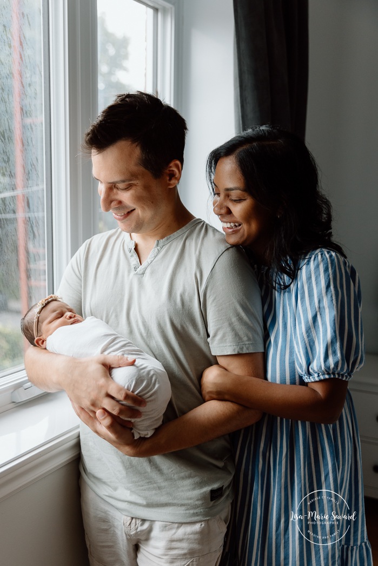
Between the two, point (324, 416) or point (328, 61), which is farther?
point (328, 61)

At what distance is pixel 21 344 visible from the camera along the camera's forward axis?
5.05 feet

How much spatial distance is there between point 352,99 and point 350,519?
237cm

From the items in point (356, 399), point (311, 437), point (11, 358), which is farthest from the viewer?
point (356, 399)

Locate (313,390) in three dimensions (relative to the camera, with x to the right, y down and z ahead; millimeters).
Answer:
(295, 256, 1133)

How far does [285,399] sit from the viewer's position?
1124mm

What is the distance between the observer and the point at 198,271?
1.19m

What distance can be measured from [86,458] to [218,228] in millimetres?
1045

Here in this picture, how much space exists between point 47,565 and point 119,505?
0.30 metres

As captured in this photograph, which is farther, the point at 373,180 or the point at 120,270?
the point at 373,180

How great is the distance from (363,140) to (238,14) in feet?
4.70

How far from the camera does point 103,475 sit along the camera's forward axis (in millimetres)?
1280

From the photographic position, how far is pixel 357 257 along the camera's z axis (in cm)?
296

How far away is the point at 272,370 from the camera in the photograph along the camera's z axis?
120 centimetres

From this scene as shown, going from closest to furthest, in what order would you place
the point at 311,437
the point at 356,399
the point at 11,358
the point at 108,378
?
1. the point at 108,378
2. the point at 311,437
3. the point at 11,358
4. the point at 356,399

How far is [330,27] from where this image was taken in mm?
2623

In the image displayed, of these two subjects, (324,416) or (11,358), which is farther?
(11,358)

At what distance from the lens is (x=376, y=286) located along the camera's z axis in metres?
2.94

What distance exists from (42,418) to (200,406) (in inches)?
21.9

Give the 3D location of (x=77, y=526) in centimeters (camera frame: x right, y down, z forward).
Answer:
(-33, 73, 142)

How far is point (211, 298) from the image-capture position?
3.82ft

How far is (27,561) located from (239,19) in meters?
1.84

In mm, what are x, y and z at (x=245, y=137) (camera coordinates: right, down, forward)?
(150, -386, 1263)
